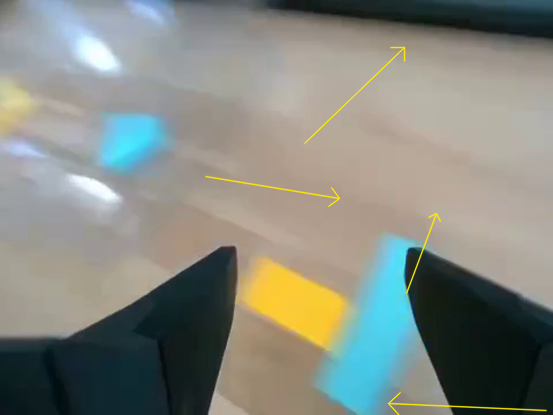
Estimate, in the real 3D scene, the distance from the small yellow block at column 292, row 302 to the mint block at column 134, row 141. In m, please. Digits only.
0.204

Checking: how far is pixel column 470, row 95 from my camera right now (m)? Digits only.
0.248

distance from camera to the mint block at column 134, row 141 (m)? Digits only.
0.325

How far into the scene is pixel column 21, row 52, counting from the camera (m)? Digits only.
0.445

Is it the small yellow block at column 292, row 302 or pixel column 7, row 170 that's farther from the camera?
pixel column 7, row 170

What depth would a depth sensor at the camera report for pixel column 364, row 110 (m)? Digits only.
0.269

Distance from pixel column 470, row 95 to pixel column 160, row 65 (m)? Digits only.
0.277

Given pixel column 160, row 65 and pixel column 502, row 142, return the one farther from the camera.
pixel column 160, row 65

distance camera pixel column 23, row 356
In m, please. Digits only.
0.034

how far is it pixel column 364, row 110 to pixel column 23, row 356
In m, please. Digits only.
0.264

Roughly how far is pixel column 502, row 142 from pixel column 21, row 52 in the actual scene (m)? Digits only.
0.519

